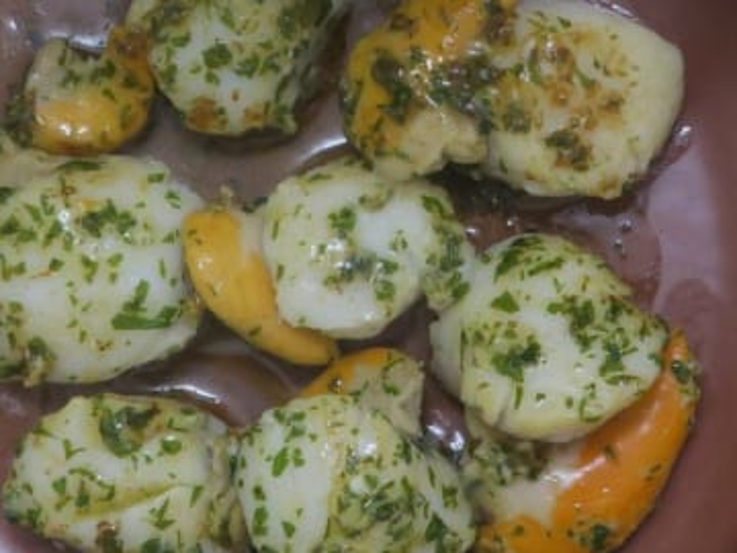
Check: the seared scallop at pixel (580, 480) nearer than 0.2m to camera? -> No
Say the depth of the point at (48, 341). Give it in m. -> Around 0.379m
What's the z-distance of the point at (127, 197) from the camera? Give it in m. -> Around 0.383m
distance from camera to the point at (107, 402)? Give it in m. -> Around 0.382m
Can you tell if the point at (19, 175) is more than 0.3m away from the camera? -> Yes
